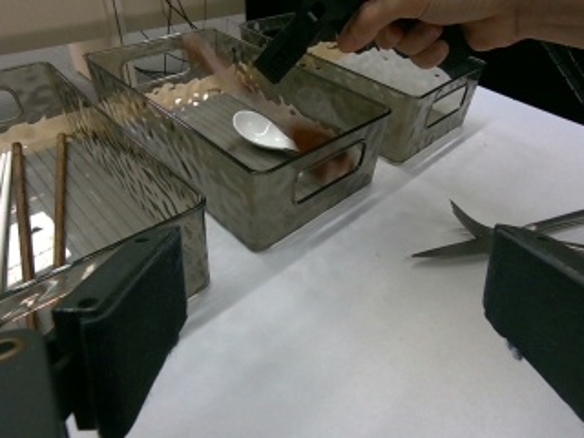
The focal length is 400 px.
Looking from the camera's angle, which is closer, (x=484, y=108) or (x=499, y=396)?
(x=499, y=396)

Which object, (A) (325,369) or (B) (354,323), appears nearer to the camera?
(A) (325,369)

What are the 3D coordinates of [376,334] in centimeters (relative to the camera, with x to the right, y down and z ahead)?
(5.6, 7.7, 26.0)

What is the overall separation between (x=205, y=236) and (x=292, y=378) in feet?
0.332

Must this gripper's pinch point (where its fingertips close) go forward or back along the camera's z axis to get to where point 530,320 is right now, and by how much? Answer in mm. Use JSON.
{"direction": "back", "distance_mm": 36}

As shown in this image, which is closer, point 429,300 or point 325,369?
point 325,369

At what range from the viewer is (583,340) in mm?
65

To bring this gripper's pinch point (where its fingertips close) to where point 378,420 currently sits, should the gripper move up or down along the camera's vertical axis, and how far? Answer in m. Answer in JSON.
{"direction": "down", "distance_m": 0.106}

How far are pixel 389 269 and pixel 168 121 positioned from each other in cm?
20.7

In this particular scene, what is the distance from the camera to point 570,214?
358 mm

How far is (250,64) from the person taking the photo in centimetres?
45.0

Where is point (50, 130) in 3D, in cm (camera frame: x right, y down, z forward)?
(-23.6, -8.7, 39.2)

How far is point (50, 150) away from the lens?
0.389m

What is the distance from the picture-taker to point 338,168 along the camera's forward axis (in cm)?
35.2

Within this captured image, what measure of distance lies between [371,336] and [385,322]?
1.7cm

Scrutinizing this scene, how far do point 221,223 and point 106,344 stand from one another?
0.264m

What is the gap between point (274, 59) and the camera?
295 millimetres

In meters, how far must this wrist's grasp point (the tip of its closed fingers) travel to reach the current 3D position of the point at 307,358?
0.154

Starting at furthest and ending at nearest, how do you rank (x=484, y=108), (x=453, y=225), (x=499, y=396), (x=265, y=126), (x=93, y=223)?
(x=484, y=108)
(x=265, y=126)
(x=453, y=225)
(x=93, y=223)
(x=499, y=396)

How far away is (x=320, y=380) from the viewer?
23.5cm

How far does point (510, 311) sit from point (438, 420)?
17.2 centimetres

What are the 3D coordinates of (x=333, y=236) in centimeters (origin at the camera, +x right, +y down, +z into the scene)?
(3.4, 1.4, 32.7)

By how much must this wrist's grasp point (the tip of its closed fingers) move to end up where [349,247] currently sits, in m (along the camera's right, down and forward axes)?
(0.034, 0.015, 0.206)

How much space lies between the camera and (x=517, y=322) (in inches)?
3.17

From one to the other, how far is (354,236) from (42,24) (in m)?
1.565

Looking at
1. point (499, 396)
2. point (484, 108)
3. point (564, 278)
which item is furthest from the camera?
point (484, 108)

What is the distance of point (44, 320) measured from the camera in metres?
0.198
